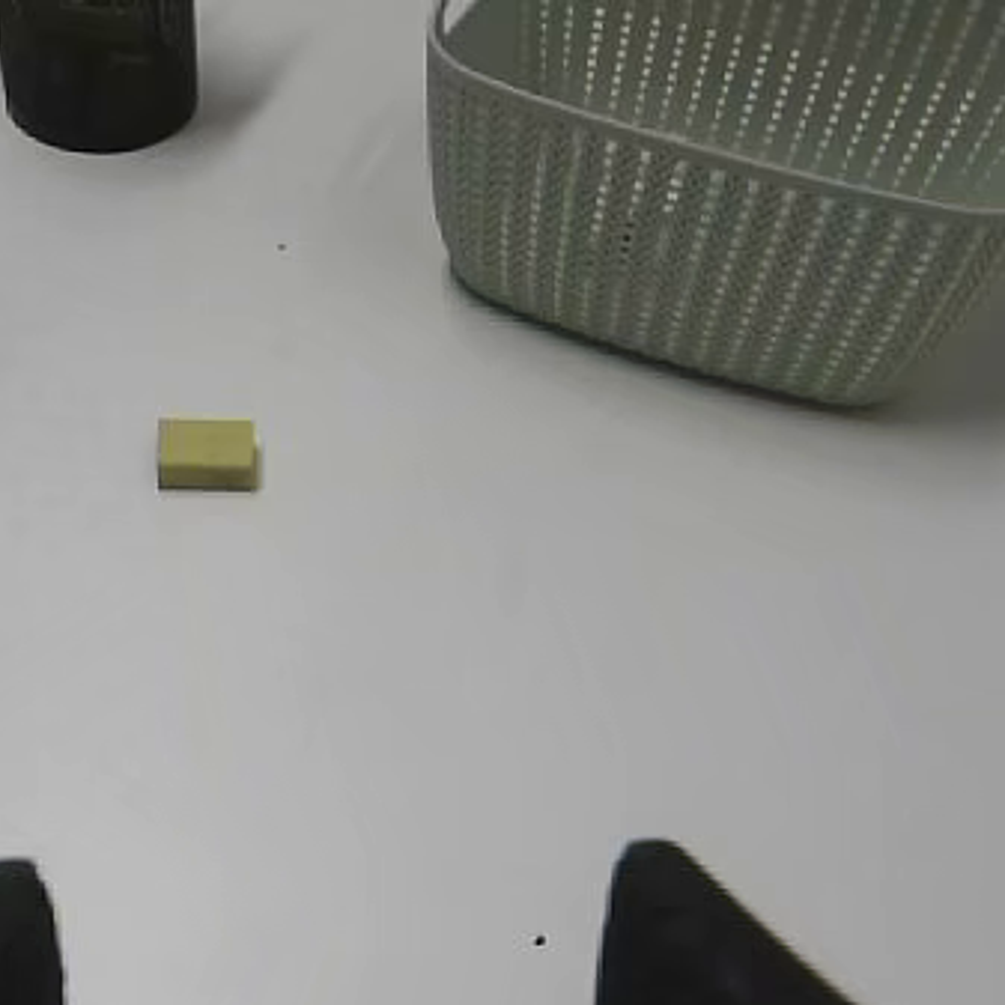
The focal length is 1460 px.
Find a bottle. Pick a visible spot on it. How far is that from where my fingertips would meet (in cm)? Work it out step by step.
Where the fingertips would meet: pixel (338, 967), depth ≈ 12.1 cm
Bottle: pixel (96, 73), depth ≈ 54.8 cm
Ahead = object depth - fingertip depth = 54.8 - 12.1 = 42.7 cm
Right of the fingertips ≈ -9.4 cm
Down from the fingertips ≈ -24.4 cm
Total distance = √(ahead² + right² + down²) = √(42.7² + (-9.4)² + (-24.4)²) = 50.1 cm
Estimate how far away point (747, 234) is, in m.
0.45
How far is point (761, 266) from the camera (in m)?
0.46
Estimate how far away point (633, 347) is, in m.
0.50
